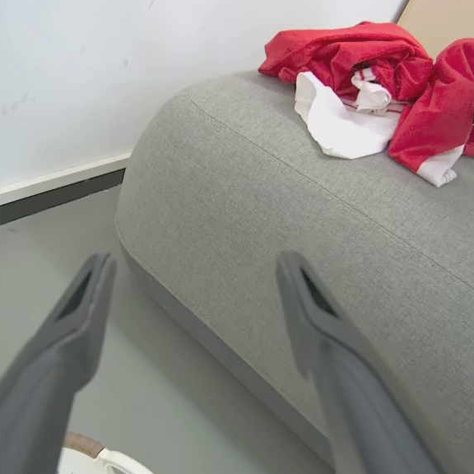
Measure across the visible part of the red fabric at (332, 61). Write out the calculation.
True size ≈ 17.8 cm
Edges: (264, 61), (433, 61)
Size in pixels = 433 − 264 = 169 px
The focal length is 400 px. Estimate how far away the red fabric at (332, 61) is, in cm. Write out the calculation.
Distance = focal length × true size / size in pixels = 400 × 17.8 / 169 = 42.1 cm
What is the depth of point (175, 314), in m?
0.546
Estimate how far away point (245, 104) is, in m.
0.444
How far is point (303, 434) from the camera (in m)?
0.471
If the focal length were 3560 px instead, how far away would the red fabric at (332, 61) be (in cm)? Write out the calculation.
Distance = focal length × true size / size in pixels = 3560 × 17.8 / 169 = 375.0 cm
